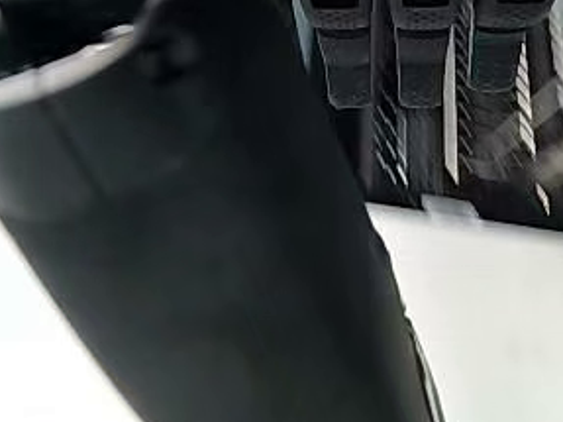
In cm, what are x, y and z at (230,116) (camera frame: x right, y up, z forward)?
(-0.5, 0.9, 5.4)

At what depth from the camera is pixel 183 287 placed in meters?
0.059

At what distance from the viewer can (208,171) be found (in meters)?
0.054

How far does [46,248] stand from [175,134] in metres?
0.016

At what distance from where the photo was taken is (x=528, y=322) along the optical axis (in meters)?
0.568

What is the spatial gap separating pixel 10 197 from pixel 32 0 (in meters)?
0.017

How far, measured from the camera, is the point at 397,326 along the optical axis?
0.076 m

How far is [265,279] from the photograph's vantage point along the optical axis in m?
0.060

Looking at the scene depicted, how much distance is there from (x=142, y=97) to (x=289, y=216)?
0.060 feet

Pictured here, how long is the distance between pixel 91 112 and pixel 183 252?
0.59 inches

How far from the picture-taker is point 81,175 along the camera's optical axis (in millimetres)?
52

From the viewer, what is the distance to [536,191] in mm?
631

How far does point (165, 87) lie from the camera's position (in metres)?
0.050

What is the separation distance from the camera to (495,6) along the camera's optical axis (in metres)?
0.127

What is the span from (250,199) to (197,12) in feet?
0.057

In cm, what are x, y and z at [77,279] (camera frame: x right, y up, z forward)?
(-1.9, -0.6, 6.0)

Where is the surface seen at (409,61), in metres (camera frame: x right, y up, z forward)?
(0.033, 0.040, 0.151)
